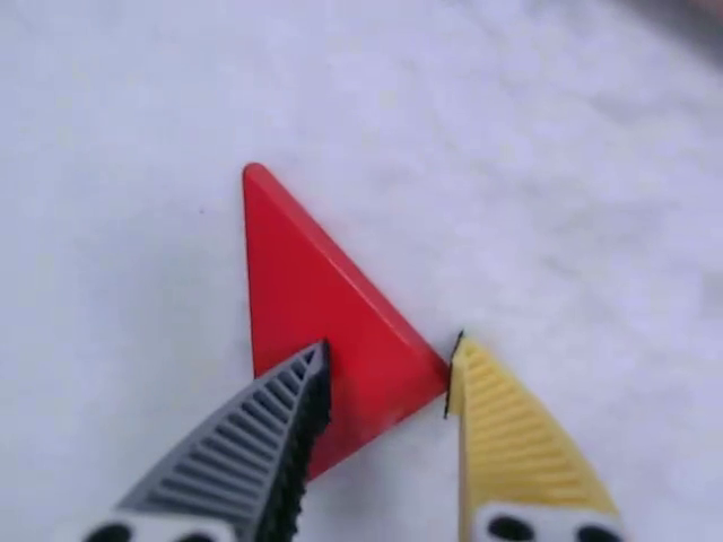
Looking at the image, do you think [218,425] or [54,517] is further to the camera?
[54,517]

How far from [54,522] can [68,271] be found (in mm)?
111

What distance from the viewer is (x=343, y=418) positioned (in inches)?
5.22

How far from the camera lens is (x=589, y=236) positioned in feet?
0.365

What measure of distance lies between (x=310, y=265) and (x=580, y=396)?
2.85 inches

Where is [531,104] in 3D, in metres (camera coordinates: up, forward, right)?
(0.034, 0.106, 0.035)

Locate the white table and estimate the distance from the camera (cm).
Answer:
[542,169], 10.9 cm

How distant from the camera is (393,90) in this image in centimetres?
11.2

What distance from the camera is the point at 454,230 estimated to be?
119mm

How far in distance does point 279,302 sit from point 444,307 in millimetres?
41

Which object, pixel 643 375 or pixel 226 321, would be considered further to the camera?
pixel 226 321

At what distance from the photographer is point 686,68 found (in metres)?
0.097

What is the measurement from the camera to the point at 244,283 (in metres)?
0.139

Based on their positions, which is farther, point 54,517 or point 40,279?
point 54,517

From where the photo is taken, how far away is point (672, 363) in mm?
116

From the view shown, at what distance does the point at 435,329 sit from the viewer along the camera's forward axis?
0.127m

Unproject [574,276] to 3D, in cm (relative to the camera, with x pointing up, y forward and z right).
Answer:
(-0.1, 11.5, 4.8)

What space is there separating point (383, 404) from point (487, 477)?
0.145ft
